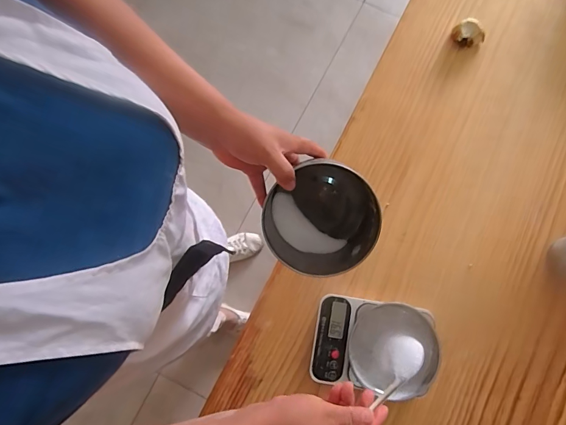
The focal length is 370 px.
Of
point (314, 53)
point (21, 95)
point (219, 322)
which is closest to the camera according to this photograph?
point (21, 95)

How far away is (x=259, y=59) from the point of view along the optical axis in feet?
5.10

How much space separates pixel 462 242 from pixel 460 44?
0.36 meters

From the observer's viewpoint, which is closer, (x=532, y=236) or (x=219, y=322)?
(x=532, y=236)

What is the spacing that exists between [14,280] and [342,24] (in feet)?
5.44

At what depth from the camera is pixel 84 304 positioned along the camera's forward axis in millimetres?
238

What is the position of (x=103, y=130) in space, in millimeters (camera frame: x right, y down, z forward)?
(-113, -53, 254)

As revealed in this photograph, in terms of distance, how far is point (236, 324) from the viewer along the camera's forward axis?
3.846ft

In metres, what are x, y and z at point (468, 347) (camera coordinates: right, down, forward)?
(0.286, 0.207, 0.548)

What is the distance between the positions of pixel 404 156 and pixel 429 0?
0.32 metres

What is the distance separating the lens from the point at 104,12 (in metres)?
0.36

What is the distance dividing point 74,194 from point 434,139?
55.5cm

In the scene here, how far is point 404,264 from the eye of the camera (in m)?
0.59

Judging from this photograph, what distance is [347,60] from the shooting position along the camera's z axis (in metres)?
1.52

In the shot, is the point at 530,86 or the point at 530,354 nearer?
the point at 530,354

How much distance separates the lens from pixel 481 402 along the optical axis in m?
0.53

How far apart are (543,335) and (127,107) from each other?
634 millimetres

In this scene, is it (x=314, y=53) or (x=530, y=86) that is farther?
(x=314, y=53)

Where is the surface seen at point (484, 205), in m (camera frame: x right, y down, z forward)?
(0.333, -0.012, 0.589)

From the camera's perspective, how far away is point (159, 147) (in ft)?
0.95

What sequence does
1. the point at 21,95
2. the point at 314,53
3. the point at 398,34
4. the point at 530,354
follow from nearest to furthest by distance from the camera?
1. the point at 21,95
2. the point at 530,354
3. the point at 398,34
4. the point at 314,53

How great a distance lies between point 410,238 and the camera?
598 mm

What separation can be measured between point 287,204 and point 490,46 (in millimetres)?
488
